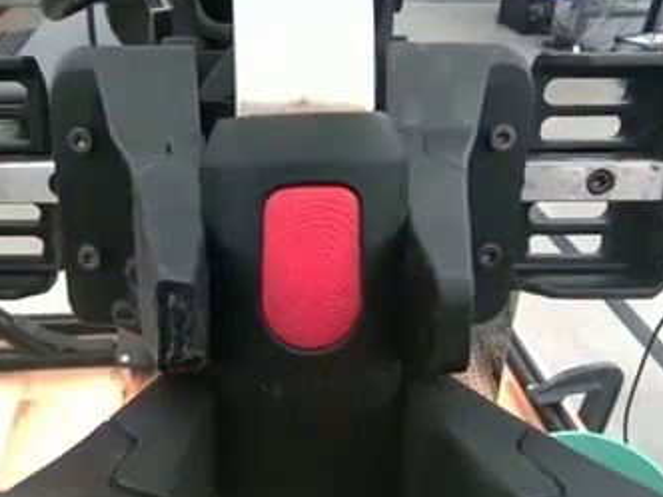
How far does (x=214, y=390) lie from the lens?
85 millimetres

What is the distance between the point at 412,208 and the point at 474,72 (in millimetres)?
50

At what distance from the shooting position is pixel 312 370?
0.081 m

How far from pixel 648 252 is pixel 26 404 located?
61.6cm

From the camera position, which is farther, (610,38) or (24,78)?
(610,38)

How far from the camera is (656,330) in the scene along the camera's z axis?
2119 mm

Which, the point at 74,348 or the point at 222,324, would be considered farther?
the point at 74,348

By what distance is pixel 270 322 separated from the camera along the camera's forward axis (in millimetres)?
79

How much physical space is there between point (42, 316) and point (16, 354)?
5.4 centimetres

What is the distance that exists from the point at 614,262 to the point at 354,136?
0.371ft

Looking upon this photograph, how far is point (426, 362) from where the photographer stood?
80mm

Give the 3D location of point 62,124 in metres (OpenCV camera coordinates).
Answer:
(-0.054, -0.025, 0.124)

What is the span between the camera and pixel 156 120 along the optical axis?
0.108 metres

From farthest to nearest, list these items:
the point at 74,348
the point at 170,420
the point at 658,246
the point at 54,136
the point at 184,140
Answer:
the point at 74,348 > the point at 658,246 > the point at 54,136 > the point at 184,140 > the point at 170,420

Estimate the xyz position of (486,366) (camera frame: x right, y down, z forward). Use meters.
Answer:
(0.139, 0.108, 0.613)

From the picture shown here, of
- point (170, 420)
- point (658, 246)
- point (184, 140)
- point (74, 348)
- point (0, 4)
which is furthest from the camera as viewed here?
point (0, 4)

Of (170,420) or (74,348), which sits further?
(74,348)

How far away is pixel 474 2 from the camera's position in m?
6.015

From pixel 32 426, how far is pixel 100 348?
0.108 meters

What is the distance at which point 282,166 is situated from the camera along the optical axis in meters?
0.077

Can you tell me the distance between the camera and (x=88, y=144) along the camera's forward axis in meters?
0.124

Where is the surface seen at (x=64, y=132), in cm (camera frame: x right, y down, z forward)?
(-5.4, -2.3, 12.5)

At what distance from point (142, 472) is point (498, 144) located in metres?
0.097
